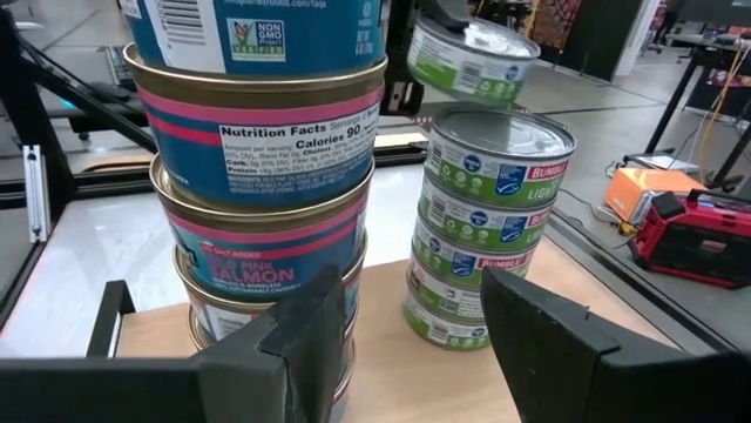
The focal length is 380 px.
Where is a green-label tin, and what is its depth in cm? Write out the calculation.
Location: (488, 228)
Endpoints: (419, 205), (542, 231)
Size in pixels = sqrt((542 - 419)**2 + (231 - 205)**2) = 126 px
Real size ~ 7.6 cm
Depth = focal length * real size / size in pixels = 380 * 7.6 / 126 = 22.9 cm
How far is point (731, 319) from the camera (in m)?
1.748
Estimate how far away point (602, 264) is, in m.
2.003
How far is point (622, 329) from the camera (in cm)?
6.6
